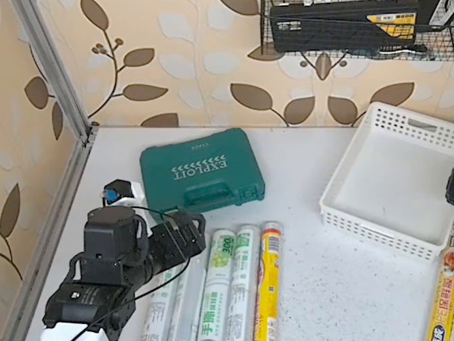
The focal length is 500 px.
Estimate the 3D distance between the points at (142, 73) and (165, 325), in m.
0.568
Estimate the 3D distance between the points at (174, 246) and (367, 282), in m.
0.426
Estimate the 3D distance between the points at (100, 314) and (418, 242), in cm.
60.5
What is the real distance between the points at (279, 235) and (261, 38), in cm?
38.6
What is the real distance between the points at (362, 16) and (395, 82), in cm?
35.2
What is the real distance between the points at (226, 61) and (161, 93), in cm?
18.6
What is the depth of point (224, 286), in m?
0.928
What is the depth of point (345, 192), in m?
1.103
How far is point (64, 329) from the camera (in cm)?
52.6
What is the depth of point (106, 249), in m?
0.588
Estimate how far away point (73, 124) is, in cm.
122.7
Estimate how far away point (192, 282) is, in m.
0.935
